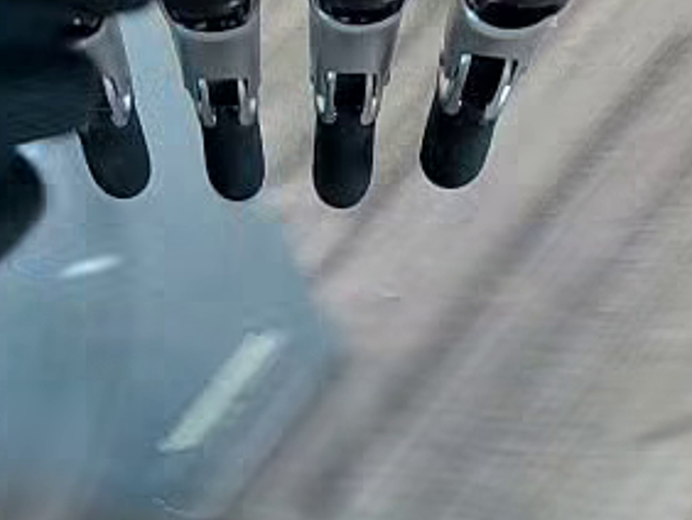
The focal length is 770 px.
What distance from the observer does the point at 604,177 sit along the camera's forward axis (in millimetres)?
750

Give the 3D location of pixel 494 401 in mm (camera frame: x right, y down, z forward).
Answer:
(127, 122, 666)

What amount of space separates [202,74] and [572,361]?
0.585 meters

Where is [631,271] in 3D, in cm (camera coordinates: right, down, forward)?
(24.8, 1.3, 70.7)

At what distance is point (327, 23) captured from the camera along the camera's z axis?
0.135 m

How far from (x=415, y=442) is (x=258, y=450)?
0.135 meters

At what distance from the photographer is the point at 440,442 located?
0.654 m

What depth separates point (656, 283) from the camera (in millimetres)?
698

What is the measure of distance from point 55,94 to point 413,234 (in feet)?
2.240

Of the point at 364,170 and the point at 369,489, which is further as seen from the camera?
the point at 369,489

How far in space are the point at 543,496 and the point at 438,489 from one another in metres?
0.084

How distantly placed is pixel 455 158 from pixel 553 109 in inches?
25.05

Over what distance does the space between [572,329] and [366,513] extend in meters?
0.239

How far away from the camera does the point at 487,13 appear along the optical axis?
11.9cm

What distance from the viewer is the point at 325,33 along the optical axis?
0.140 m

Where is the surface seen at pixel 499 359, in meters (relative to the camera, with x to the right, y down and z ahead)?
(0.133, 0.088, 0.682)

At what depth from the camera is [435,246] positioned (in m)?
0.736

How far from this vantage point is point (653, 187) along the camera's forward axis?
2.429ft

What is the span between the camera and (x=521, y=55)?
5.81 inches
